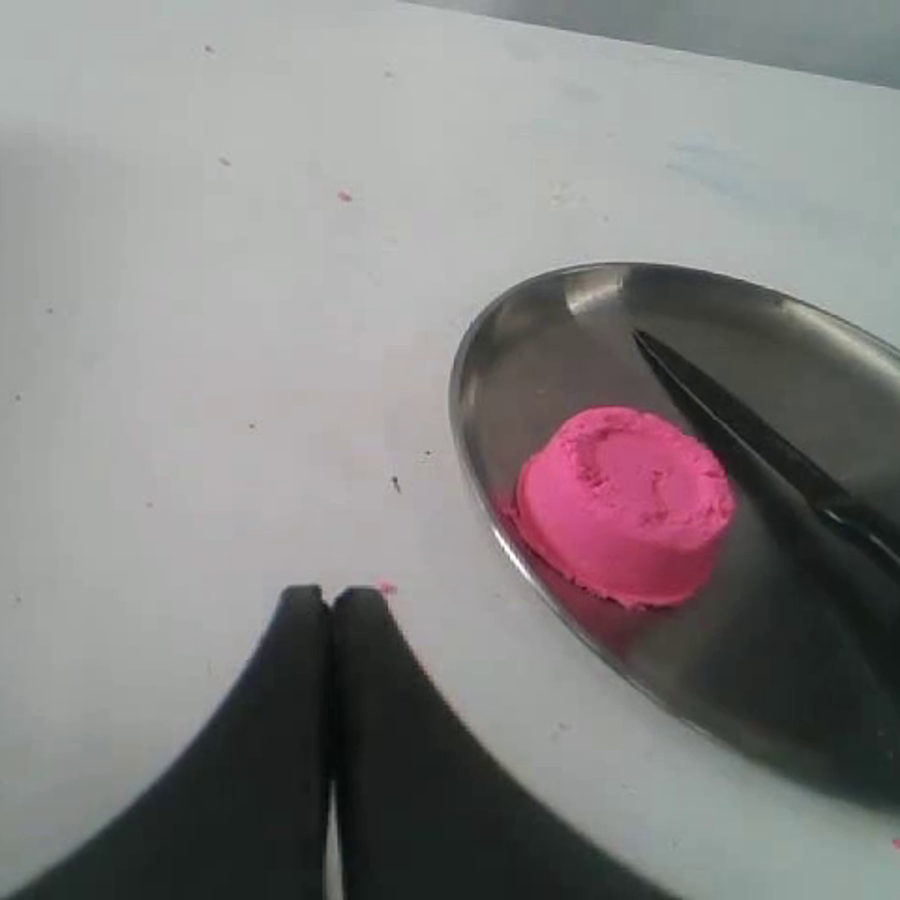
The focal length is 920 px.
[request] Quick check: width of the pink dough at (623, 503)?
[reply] 7.0 cm
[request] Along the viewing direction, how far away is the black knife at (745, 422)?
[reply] 39.4 cm
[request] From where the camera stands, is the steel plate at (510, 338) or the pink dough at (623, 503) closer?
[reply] the pink dough
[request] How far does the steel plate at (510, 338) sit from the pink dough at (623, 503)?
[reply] 11.4 cm
